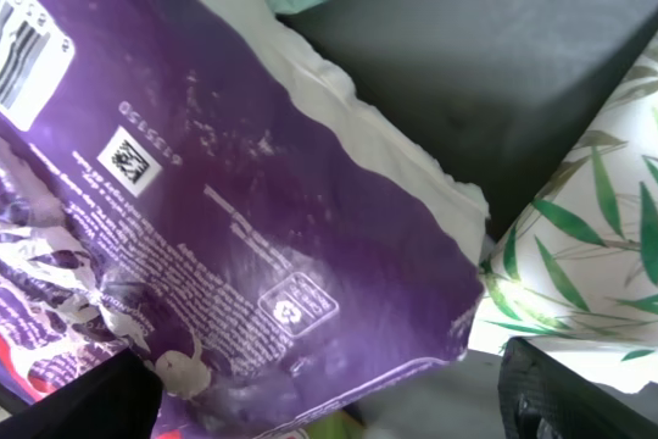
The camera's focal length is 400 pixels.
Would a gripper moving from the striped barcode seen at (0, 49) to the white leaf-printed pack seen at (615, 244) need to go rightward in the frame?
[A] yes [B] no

A

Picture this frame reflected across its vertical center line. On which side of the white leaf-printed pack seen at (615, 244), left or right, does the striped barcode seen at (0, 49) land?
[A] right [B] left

A

